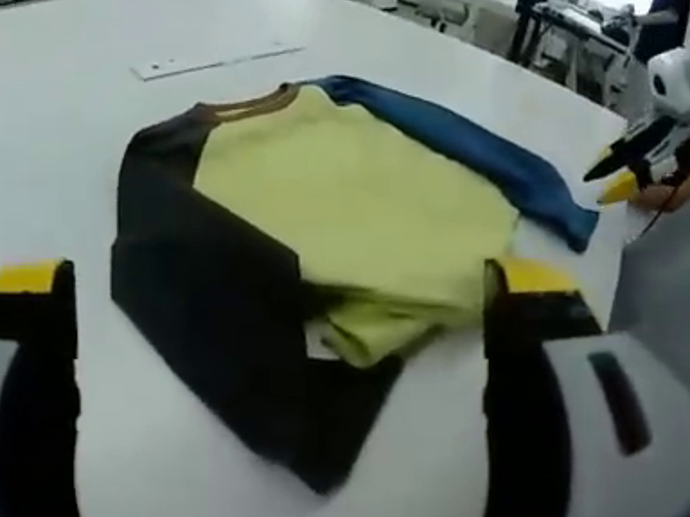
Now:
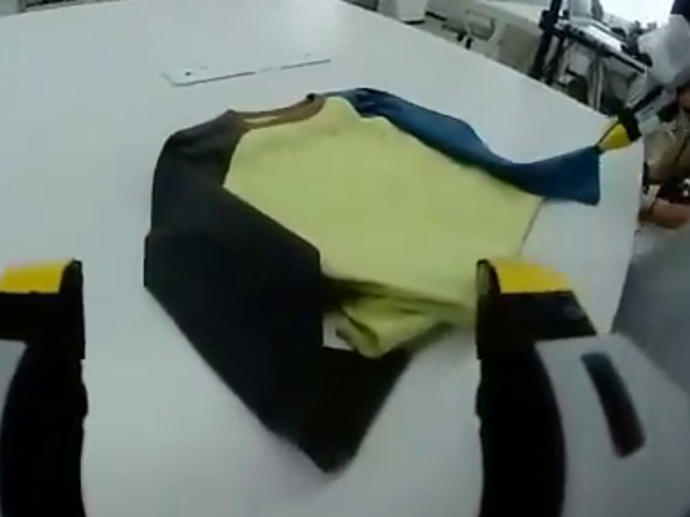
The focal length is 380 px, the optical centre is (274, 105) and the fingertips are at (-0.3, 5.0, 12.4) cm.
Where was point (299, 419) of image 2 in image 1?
[287, 439]
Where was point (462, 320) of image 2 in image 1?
[456, 322]
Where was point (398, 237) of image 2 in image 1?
[381, 235]
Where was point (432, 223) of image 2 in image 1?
[416, 218]
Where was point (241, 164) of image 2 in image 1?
[212, 161]
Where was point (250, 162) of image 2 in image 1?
[221, 159]
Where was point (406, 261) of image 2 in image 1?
[392, 262]
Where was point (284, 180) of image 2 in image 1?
[258, 177]
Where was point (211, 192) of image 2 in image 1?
[180, 194]
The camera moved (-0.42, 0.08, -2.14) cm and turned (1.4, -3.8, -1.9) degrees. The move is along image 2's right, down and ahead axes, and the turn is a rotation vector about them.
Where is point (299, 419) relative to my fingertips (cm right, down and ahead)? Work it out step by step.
In image 1: (287, 439)
Lens distortion: too large to triangulate
Estimated depth ≈ 15.4 cm
Right of the camera ≈ 1.3 cm
Down from the camera ≈ 17.1 cm
From the fingertips = (right, down, depth) − fingertips = (1.3, 17.1, 15.4) − (-0.3, 5.0, 12.4) = (1.6, 12.1, 3.0) cm
Between the fingers? no
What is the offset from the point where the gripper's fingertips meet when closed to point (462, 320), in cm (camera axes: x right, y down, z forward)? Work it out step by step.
In image 1: (456, 322)
Lens distortion: large, but it has little effect on this depth
With the camera's turn undone = (456, 322) rotated by (-1.4, 3.8, 1.9) degrees = (483, 349)
Disparity in y = 349 − 320 = 29 px
Pixels from centre = 349 − 105 = 244 px
Depth = (focal length × move down − pixels from centre × move ahead) / disparity = (380 × 0.08 − 244 × (-2.14)) / 29 = (30.4 − (-522.16)) / 29 = 552.56 / 29 = 19.1 cm
Right of the camera ≈ 12.0 cm
Down from the camera ≈ 13.7 cm
From the fingertips = (right, down, depth) − fingertips = (12.0, 13.7, 19.1) − (-0.3, 5.0, 12.4) = (12.3, 8.7, 6.7) cm
Between the fingers? no
